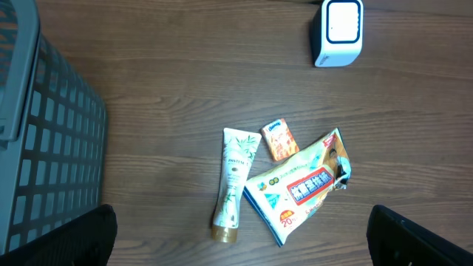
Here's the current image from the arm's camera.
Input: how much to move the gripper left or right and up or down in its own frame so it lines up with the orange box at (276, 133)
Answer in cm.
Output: right: 7.9; down: 14.0
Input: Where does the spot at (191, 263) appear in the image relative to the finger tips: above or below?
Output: below
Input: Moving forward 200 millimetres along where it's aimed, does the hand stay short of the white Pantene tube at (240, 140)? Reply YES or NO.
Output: YES
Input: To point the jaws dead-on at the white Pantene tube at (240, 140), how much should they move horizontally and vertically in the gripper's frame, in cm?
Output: right: 0.6; down: 15.2
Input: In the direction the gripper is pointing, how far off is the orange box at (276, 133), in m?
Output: 0.364
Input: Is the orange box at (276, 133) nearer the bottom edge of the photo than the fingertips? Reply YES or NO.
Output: NO
